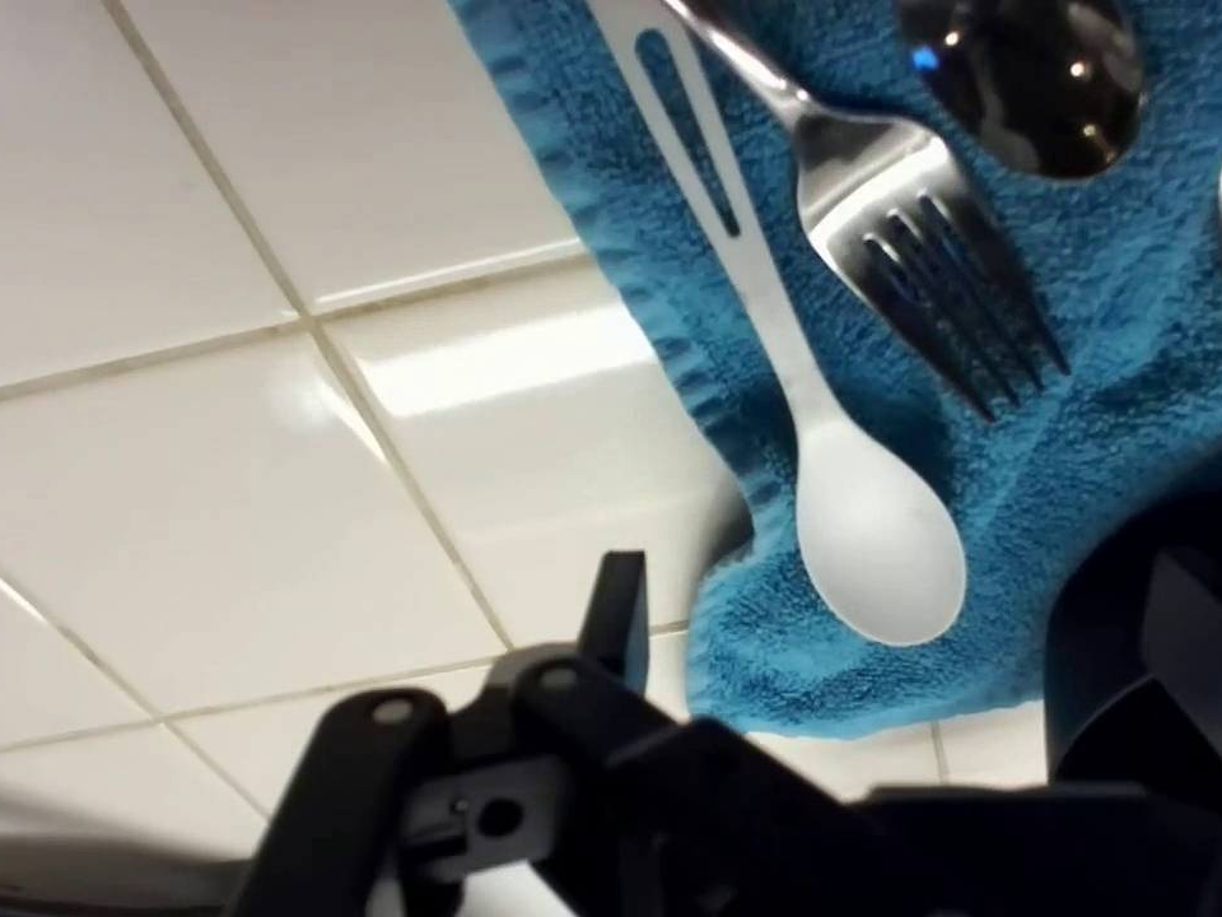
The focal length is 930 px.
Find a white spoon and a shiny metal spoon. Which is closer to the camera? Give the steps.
White spoon: pixel (880, 543), depth ≈ 20.7 cm
Shiny metal spoon: pixel (1027, 65), depth ≈ 14.8 cm
Compare the depths: 14.8 < 20.7
Closer: shiny metal spoon
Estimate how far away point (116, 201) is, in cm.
17.2
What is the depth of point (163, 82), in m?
0.159
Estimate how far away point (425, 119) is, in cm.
16.2
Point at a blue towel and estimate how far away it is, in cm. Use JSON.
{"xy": [1157, 424], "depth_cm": 20.0}
